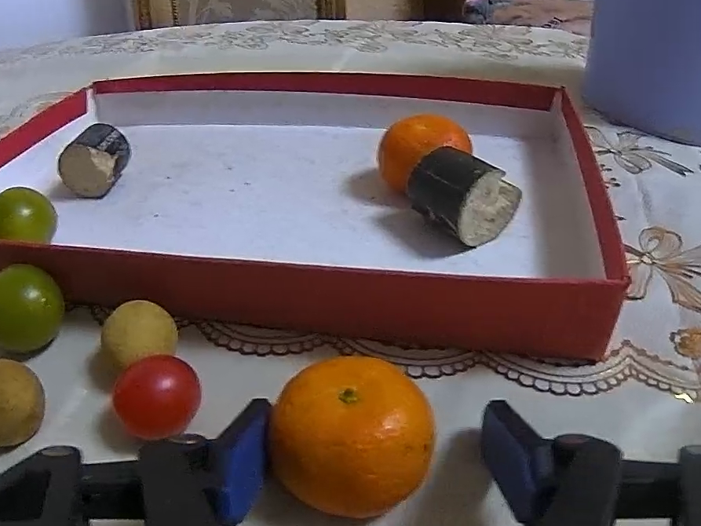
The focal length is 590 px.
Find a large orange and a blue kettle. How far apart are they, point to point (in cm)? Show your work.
Large orange: pixel (348, 426), depth ≈ 11.7 cm
Blue kettle: pixel (689, 51), depth ≈ 32.0 cm
Difference in the image plane ≈ 26.9 cm
Depth difference = 32.0 - 11.7 = 20.3 cm
Straight-line distance = √(difference in the image plane² + depth difference²) = √(26.9² + 20.3²) = 33.7 cm
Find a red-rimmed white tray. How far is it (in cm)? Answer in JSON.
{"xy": [248, 206], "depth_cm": 27.3}
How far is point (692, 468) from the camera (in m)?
0.08
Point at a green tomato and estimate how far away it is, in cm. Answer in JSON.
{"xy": [22, 302], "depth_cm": 18.1}
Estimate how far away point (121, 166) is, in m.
0.29
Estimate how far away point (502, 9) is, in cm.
106.2
